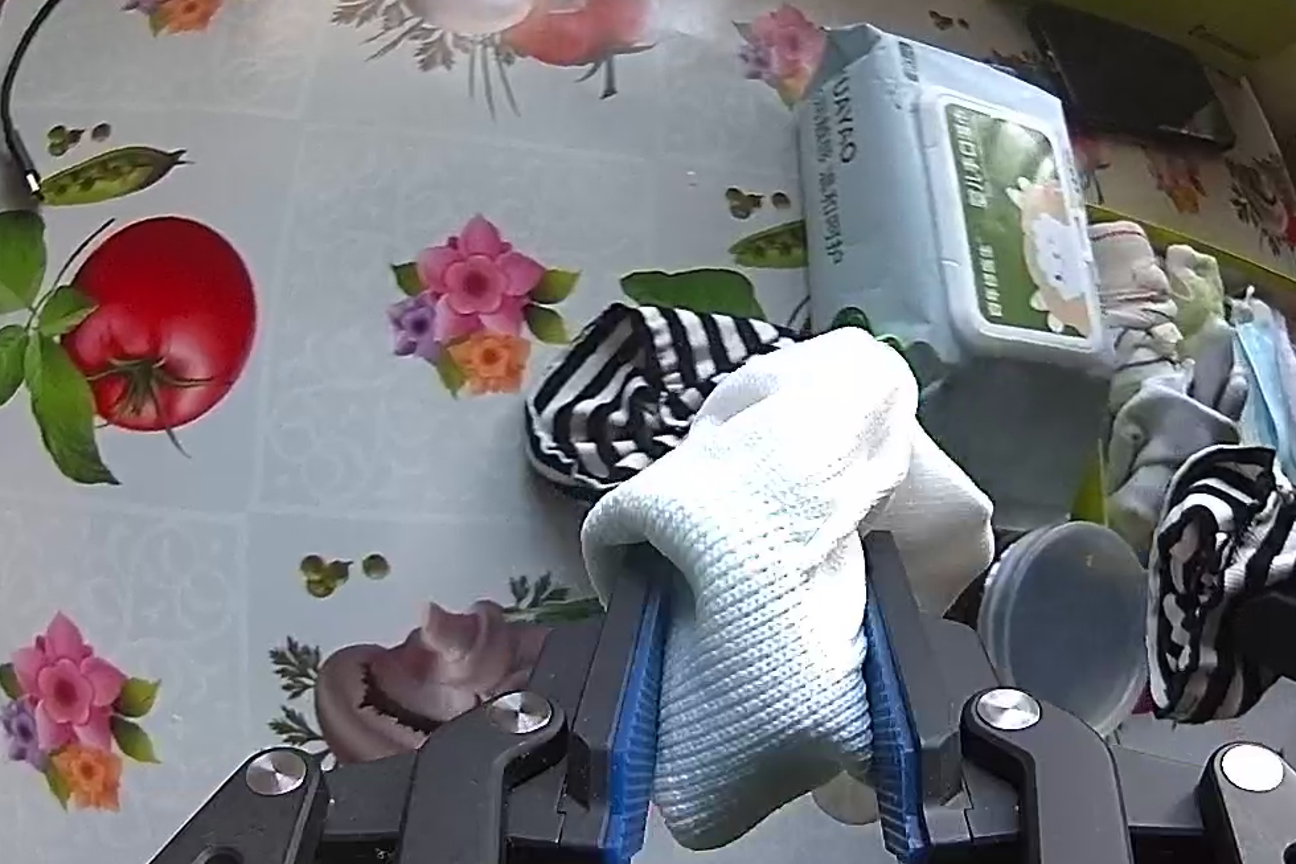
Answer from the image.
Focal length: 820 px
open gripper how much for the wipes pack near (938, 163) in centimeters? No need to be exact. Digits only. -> 10
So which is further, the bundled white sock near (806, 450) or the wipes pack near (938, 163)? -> wipes pack
